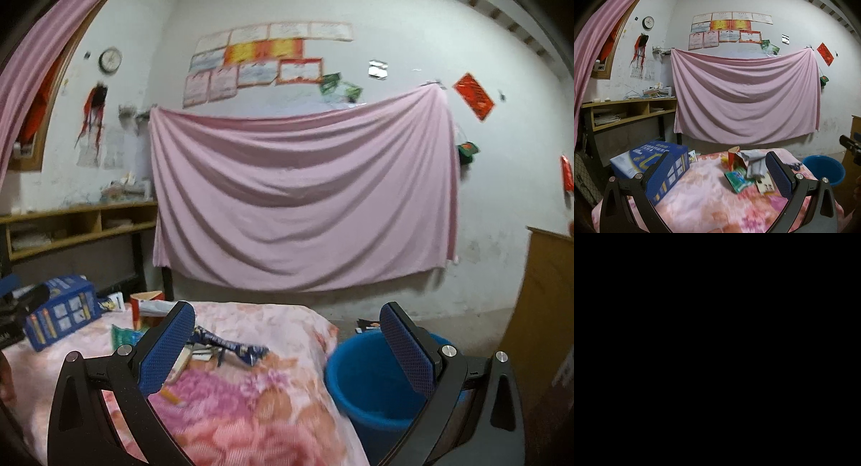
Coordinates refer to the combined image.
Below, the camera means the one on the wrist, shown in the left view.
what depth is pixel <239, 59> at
1072mm

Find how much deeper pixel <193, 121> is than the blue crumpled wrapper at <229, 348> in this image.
867mm

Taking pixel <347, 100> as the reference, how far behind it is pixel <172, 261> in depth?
200mm

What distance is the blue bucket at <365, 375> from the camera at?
397mm

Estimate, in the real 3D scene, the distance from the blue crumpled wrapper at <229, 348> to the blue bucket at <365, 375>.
337mm

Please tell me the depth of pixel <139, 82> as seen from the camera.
1078mm

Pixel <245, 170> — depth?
1132mm

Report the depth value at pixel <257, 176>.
1124mm

